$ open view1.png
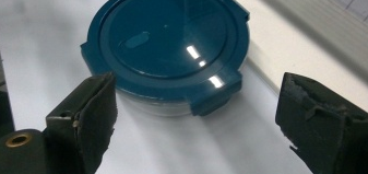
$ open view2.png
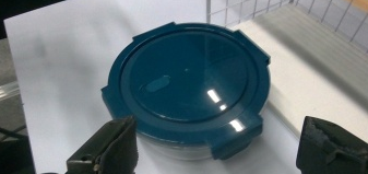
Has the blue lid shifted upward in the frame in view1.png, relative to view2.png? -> Yes.
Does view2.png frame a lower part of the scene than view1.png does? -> No.
